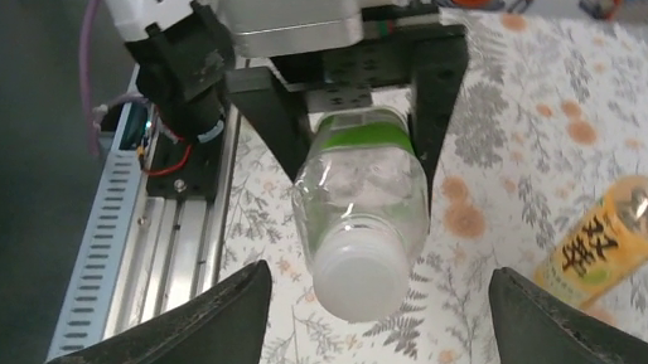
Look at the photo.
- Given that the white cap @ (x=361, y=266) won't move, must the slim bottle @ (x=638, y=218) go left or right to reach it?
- Left
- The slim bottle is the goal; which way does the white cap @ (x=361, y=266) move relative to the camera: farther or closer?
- Farther
